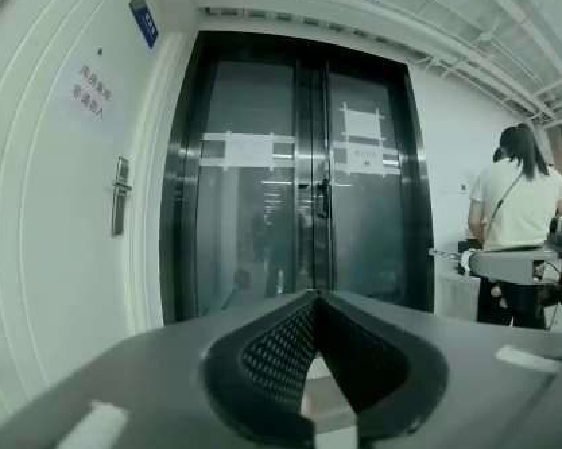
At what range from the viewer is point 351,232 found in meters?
1.329

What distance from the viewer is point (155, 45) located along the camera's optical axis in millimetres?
752

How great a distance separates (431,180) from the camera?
1.263 m

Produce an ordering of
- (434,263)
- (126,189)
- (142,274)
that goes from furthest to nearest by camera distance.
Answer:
(434,263), (142,274), (126,189)

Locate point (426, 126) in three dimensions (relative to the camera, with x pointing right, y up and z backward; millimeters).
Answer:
(1181, 789, -1270)

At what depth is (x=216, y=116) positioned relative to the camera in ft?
4.220

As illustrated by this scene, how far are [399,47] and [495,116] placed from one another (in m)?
1.449

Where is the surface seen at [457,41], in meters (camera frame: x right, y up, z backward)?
(1.456, 1.533, -0.887)

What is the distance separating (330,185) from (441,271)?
106.9 cm

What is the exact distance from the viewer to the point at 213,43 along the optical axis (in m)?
1.230

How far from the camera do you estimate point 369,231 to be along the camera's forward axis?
1344mm

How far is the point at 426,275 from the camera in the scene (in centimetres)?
126.1

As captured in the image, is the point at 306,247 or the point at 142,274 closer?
the point at 142,274

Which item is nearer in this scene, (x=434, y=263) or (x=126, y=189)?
(x=126, y=189)

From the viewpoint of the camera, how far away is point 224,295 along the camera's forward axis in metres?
1.301

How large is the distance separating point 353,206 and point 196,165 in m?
1.095

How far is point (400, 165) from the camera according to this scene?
1372 millimetres

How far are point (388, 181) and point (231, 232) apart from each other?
118.5 cm

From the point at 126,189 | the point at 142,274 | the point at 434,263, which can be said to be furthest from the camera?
the point at 434,263

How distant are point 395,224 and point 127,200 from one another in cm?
163.7

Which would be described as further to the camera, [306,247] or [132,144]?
[306,247]

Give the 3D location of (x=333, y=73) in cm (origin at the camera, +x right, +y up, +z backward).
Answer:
(39.4, 122.0, -132.9)

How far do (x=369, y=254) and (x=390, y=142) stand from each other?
899 mm
